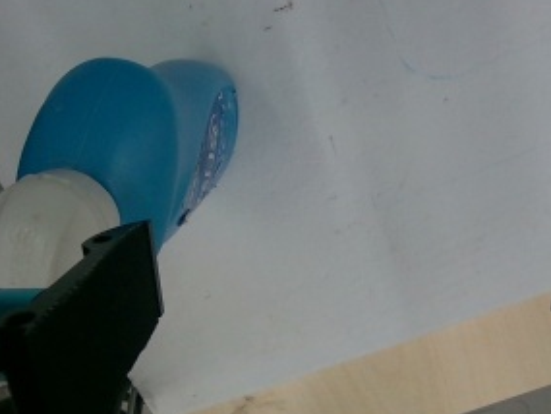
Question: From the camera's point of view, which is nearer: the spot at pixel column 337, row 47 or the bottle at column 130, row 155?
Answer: bottle at column 130, row 155

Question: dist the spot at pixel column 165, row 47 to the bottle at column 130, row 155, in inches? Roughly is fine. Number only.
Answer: 7

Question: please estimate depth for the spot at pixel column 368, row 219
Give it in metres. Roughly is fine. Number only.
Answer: 0.32

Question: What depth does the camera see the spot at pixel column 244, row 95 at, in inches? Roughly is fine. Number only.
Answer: 12

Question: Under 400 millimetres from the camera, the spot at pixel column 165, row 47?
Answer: Yes

